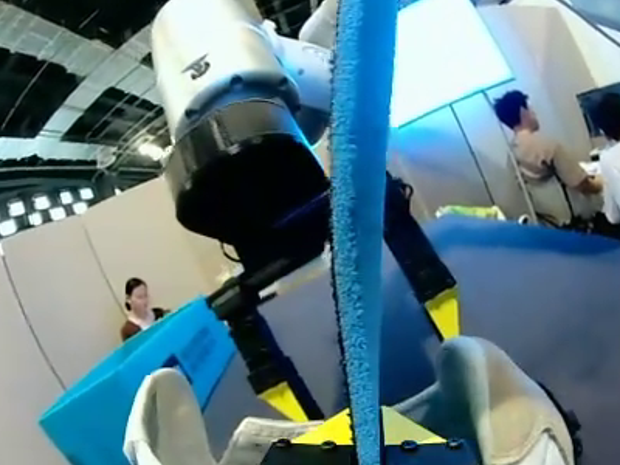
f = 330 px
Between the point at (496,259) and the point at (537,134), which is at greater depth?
the point at (537,134)
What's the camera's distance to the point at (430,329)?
35 cm
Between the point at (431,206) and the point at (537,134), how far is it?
86 cm
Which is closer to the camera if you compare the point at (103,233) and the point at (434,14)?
the point at (434,14)
